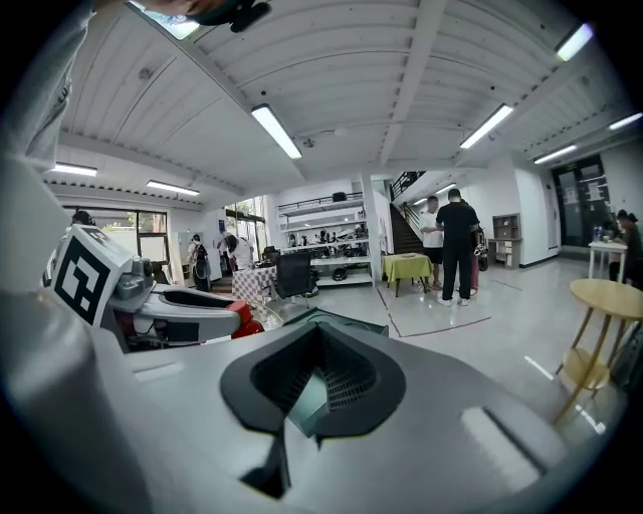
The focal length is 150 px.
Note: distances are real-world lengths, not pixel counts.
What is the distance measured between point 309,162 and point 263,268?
2559 mm

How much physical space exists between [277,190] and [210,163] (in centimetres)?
183.9

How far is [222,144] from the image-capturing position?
1983 mm

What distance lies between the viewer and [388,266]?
2578 mm

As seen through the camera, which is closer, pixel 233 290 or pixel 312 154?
pixel 233 290

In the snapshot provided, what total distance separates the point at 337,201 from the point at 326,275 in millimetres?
1839

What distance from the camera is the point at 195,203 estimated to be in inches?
159.94

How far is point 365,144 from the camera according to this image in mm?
2612

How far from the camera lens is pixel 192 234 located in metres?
3.724

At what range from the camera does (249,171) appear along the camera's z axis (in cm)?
311.5

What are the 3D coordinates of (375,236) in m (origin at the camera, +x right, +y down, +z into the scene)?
(1.276, -0.315, 3.368)

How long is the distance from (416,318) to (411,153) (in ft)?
11.514

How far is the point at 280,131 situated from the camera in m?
1.606

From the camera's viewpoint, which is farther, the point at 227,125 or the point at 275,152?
the point at 275,152

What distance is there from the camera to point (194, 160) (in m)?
2.130

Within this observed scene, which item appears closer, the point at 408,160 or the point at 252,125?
the point at 252,125

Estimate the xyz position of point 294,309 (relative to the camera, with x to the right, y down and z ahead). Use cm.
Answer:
(-42.3, 101.1, 244.5)
